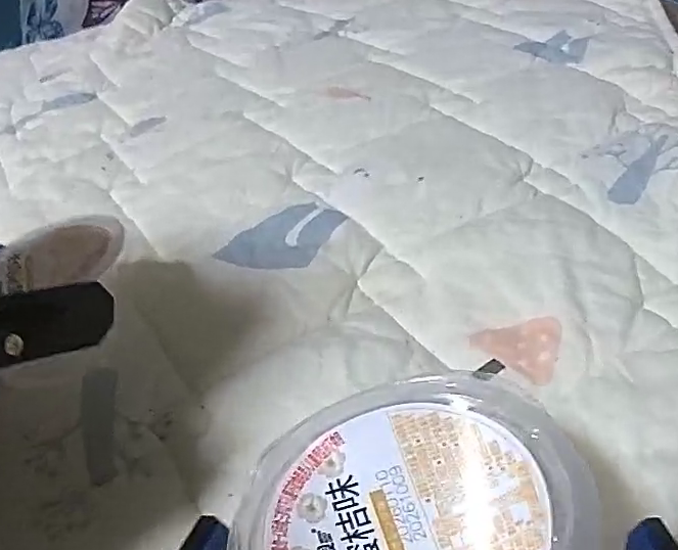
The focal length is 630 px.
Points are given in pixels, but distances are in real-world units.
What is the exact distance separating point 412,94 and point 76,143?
0.20 metres

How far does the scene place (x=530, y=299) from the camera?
0.18 meters

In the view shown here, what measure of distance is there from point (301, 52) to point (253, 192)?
0.486 ft

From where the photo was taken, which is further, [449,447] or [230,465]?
[230,465]

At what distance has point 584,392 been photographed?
15.6 centimetres

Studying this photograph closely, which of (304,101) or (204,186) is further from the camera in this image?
(304,101)

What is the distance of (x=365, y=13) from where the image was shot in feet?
1.32

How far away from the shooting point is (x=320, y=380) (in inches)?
7.02

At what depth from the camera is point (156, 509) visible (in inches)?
6.23

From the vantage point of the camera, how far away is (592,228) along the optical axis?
0.20m

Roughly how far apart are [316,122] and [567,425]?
7.66 inches

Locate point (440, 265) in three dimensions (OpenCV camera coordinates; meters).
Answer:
(0.033, -0.003, 0.204)

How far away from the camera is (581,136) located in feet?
0.81

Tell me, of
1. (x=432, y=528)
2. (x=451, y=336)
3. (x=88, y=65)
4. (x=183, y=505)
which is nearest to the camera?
(x=432, y=528)

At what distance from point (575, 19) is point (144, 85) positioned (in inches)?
10.66

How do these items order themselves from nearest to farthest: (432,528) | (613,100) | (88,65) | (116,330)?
(432,528) → (116,330) → (613,100) → (88,65)

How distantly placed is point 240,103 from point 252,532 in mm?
260

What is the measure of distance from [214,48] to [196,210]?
0.20 metres

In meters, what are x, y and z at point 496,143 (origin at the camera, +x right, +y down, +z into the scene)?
(0.064, -0.055, 0.252)

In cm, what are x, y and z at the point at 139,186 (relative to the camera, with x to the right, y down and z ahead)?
(-9.5, -4.3, 28.7)

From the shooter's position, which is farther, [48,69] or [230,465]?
[48,69]

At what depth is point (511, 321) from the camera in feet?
0.59

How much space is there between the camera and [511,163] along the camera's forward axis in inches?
9.43
